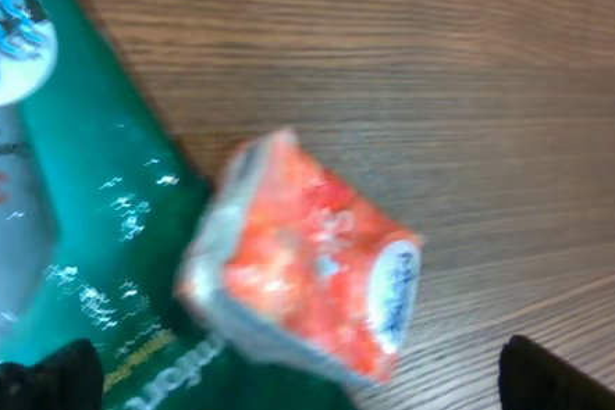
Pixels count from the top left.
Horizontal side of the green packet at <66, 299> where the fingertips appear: right
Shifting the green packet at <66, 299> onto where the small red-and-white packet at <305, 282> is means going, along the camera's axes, 63 mm right, 3 mm up and 7 mm forward.
